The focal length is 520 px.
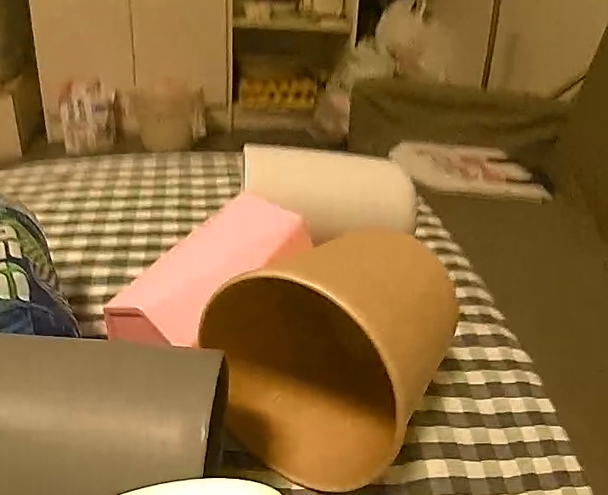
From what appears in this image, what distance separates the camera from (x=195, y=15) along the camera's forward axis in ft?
5.796

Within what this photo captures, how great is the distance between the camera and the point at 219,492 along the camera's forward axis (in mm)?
104

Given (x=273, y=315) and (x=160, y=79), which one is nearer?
(x=273, y=315)

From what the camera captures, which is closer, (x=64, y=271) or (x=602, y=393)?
(x=64, y=271)

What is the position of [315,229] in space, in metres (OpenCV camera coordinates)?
(0.006, -0.010, 0.290)

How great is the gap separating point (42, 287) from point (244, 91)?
1.925m

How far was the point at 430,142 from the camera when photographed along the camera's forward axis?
3.837ft

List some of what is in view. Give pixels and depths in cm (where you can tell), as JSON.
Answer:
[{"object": "gray cup", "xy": [70, 427], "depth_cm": 13.0}, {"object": "pink box", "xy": [207, 281]}, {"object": "brown paper bucket", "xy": [335, 361], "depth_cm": 25.3}, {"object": "white cylinder", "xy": [327, 191], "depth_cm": 29.2}]

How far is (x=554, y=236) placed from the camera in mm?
927

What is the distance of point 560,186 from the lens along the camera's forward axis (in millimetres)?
1153

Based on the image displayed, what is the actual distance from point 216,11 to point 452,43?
33.88 inches

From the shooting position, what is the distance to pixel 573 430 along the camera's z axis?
0.532 m

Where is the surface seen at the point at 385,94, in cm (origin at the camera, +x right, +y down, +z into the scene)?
(18.7, -34.0, 111.6)

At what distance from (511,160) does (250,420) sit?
1.144 m

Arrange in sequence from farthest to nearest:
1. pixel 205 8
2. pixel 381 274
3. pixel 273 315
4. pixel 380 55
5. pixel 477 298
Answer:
1. pixel 380 55
2. pixel 205 8
3. pixel 477 298
4. pixel 273 315
5. pixel 381 274

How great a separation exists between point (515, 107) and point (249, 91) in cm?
112.6

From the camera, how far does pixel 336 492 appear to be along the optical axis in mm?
193

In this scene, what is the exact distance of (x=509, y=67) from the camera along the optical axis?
155.6 cm
